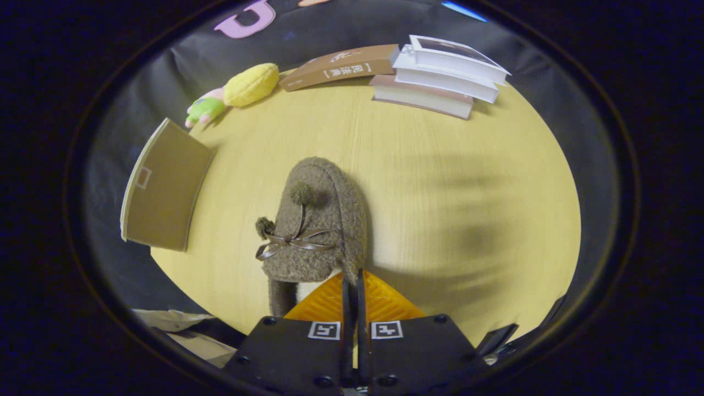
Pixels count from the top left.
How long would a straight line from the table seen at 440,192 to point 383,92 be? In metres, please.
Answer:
0.204 metres.
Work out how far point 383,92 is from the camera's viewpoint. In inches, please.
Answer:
9.3 inches.
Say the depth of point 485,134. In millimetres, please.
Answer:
195 millimetres.
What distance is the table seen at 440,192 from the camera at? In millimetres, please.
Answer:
195 millimetres.
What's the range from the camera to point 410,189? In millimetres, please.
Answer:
204 millimetres.
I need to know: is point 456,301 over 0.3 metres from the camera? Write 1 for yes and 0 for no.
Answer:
0
